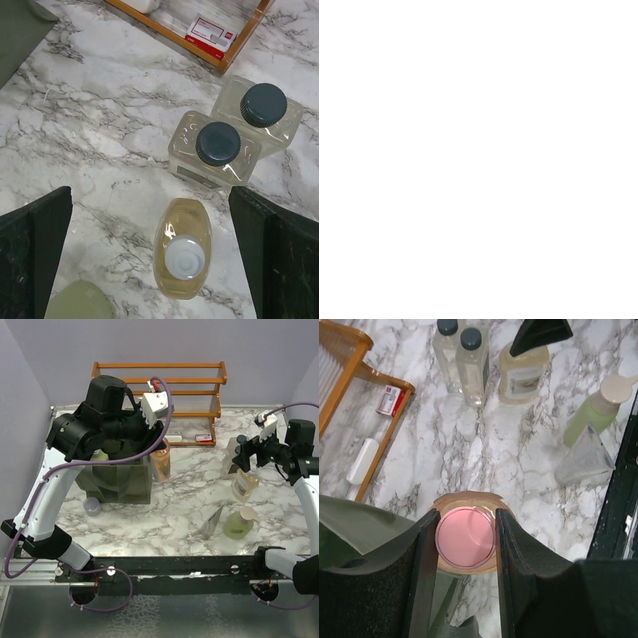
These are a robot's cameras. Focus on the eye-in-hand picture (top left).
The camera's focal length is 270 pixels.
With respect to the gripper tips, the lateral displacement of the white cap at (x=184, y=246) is 2.2 cm to the right.
